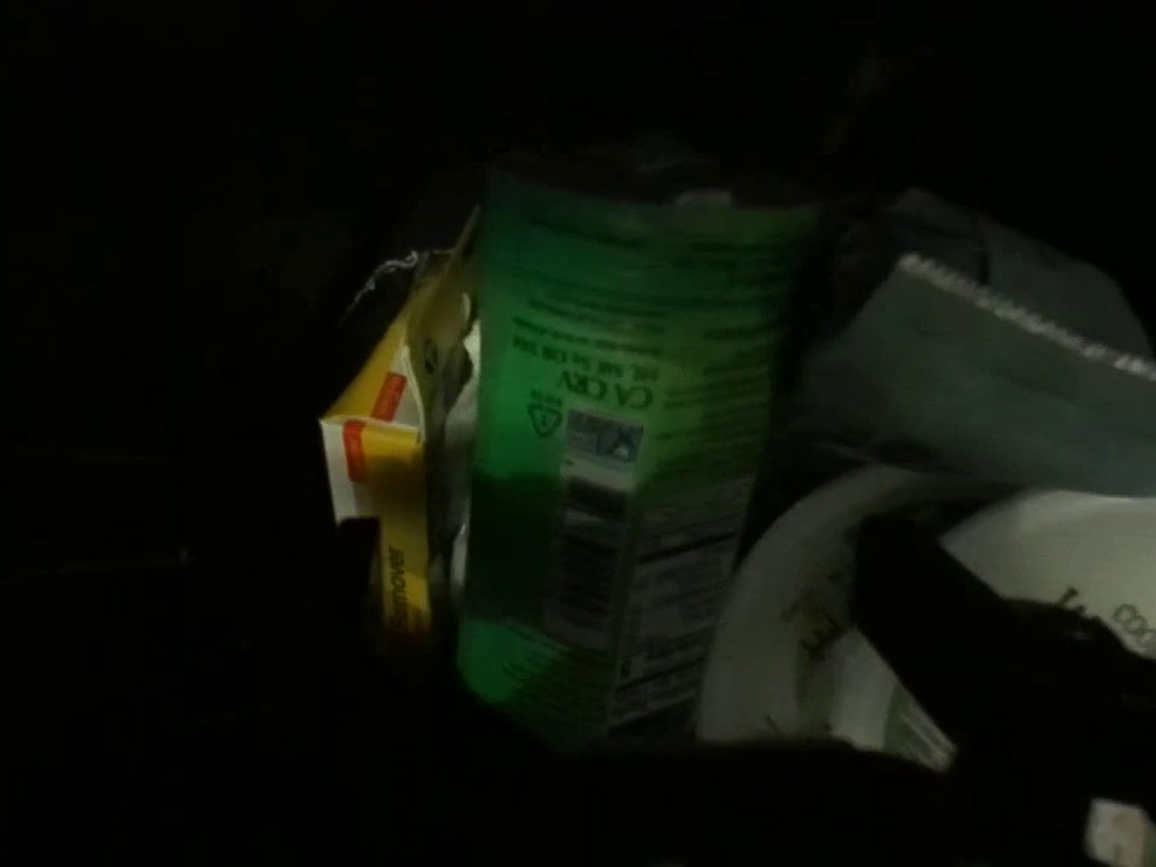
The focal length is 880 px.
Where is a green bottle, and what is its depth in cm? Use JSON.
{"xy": [631, 287], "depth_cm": 16.6}
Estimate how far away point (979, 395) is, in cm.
16.8
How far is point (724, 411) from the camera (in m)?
0.177
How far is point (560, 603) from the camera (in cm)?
19.1
